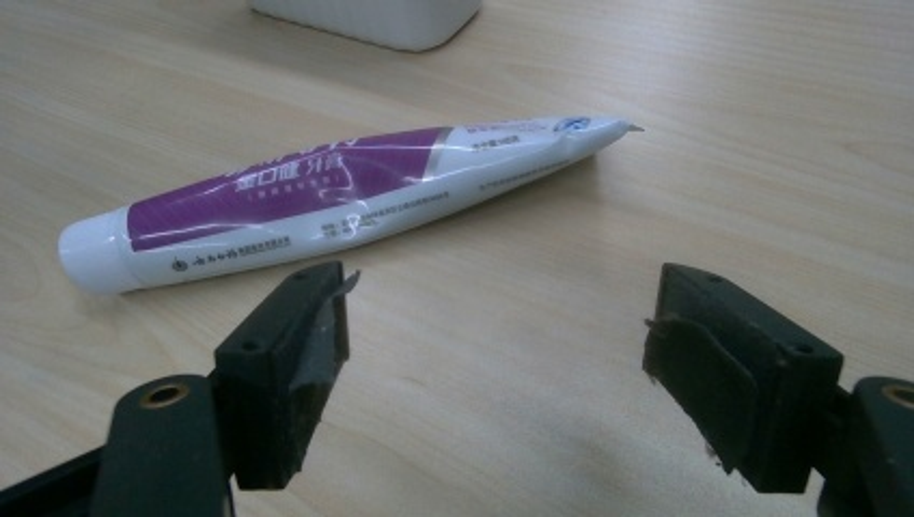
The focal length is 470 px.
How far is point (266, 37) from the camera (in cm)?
26.8
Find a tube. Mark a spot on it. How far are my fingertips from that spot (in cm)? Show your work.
Where the fingertips would meet: at (493, 285), depth ≈ 11.2 cm
Tube: at (324, 199), depth ≈ 16.0 cm
Forward = object depth - fingertip depth = 16.0 - 11.2 = 4.8 cm
Right of the fingertips ≈ -5.4 cm
Down from the fingertips ≈ -2.7 cm
Distance = √(forward² + right² + down²) = √(4.8² + (-5.4)² + (-2.7)²) = 7.7 cm
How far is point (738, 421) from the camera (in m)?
0.072
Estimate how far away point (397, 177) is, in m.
0.160
